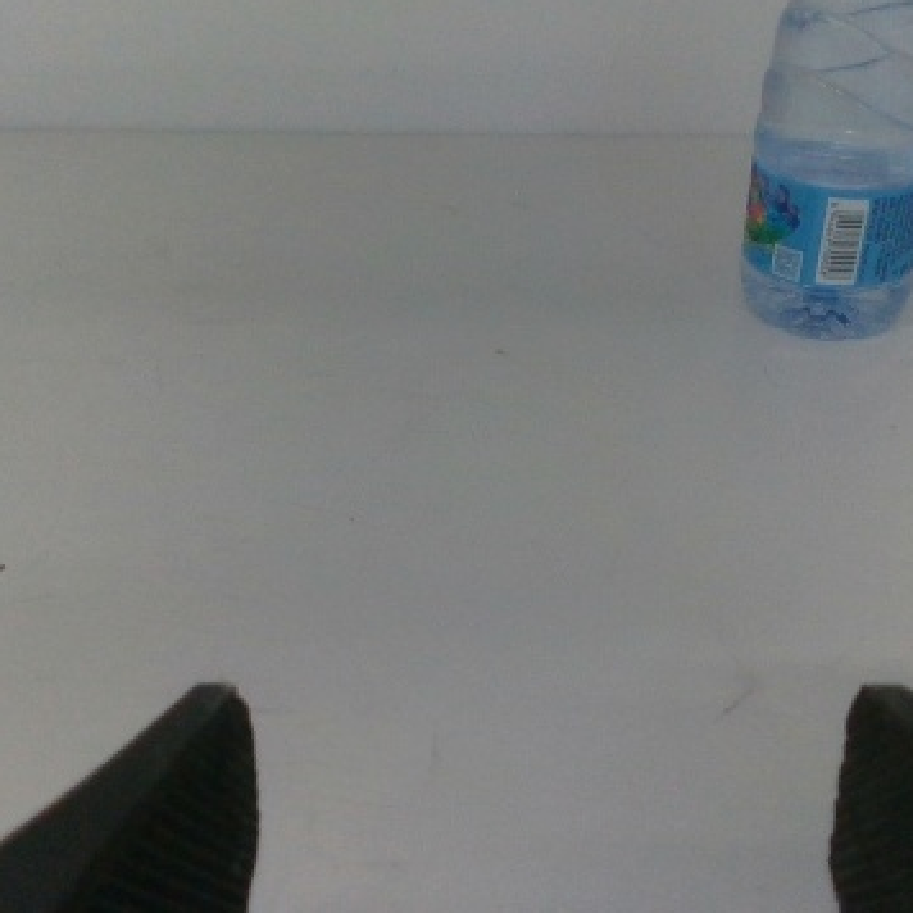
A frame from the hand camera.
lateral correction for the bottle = right
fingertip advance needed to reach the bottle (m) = 0.31
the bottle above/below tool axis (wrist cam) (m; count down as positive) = -0.05
